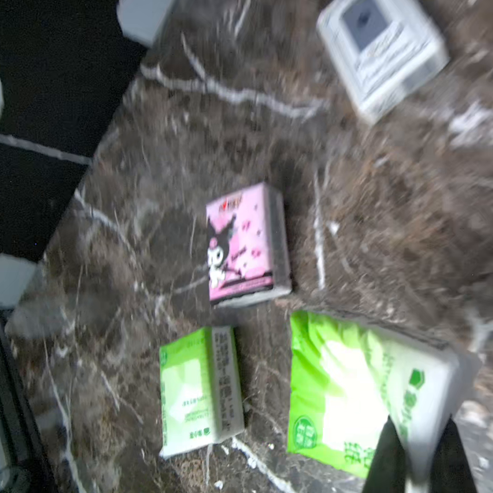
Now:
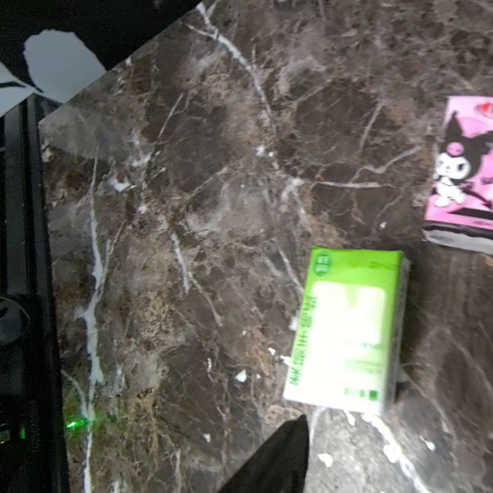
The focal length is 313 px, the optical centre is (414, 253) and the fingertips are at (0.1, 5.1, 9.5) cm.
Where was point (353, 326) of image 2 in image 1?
[185, 392]
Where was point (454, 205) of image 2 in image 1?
[220, 283]
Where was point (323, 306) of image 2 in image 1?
[168, 386]
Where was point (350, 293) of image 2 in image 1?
[179, 370]
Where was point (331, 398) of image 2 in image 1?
[186, 444]
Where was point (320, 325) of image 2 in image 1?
[169, 400]
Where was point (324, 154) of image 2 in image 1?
[172, 271]
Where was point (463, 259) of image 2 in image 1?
[263, 308]
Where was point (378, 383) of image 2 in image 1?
[209, 422]
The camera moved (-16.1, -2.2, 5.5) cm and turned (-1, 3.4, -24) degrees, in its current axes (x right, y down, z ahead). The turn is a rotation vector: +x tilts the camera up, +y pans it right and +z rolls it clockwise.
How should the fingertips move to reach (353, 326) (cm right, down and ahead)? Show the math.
Match in image 1: (185, 392)
Lens distortion: small
With the camera's turn undone = (185, 392) rotated by (1, -3.4, 24) degrees = (119, 279)
Disparity in x = 119 - 353 = -234 px
Pixels from centre = 119 - 414 = -295 px
Depth = (focal length * move right - pixels from centre * move ahead) / disparity = (313 * (-16.1) - (-295) * 5.5) / (-234) = (-5039.3 - (-1622.5)) / (-234) = -3416.8 / (-234) = 14.6 cm
Right of the camera ~ -2.9 cm
Down from the camera ~ 3.2 cm
From the fingertips = (right, down, depth) - fingertips = (-2.9, 3.2, 14.6) - (0.1, 5.1, 9.5) = (-3.0, -1.9, 5.1) cm
Between the fingers? no
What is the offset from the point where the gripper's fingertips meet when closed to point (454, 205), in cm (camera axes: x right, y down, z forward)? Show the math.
Match in image 1: (220, 283)
Lens distortion: small
With the camera's turn undone = (220, 283) rotated by (1, -3.4, 24) degrees = (200, 190)
Disparity in x = 200 - 454 = -254 px
Pixels from centre = 200 - 414 = -214 px
Depth = (focal length * move right - pixels from centre * move ahead) / disparity = (313 * (-16.1) - (-214) * 5.5) / (-254) = (-5039.3 - (-1177)) / (-254) = -3862.3 / (-254) = 15.2 cm
Right of the camera = (x - centre x) * depth / focal length = (454 - 414) * 15.2 / 313 = 1.9 cm
Down from the camera = (y - centre y) * depth / focal length = (205 - 253) * 15.2 / 313 = -2.3 cm
From the fingertips = (right, down, depth) - fingertips = (1.9, -2.3, 15.2) - (0.1, 5.1, 9.5) = (1.8, -7.4, 5.7) cm
Between the fingers? no
